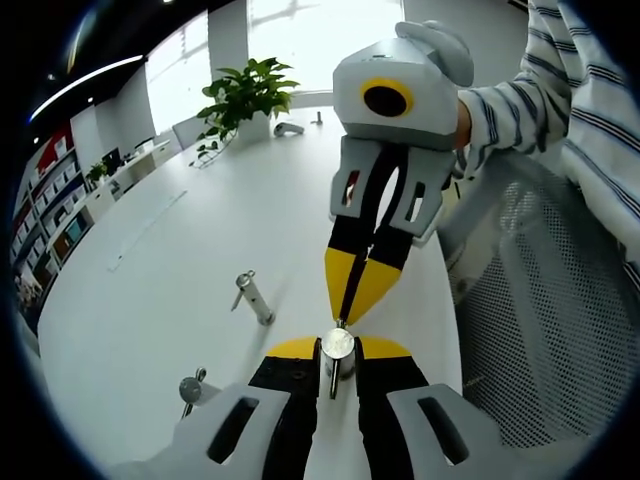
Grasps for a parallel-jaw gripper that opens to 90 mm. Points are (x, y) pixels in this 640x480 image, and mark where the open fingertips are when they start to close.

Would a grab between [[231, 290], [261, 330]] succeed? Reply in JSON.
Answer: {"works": true}

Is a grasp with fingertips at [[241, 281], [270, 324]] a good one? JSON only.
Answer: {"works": true}

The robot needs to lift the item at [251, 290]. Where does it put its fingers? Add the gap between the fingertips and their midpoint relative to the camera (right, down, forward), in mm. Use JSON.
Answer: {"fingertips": [[247, 324], [257, 283]], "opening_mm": 43, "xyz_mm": [-72, 51, 170]}

